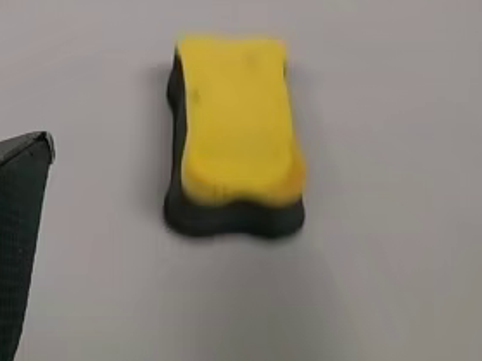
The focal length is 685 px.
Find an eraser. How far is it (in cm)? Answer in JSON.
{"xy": [234, 133], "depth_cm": 19.4}
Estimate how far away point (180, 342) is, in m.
0.162
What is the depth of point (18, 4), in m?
0.262
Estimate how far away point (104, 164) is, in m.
0.205
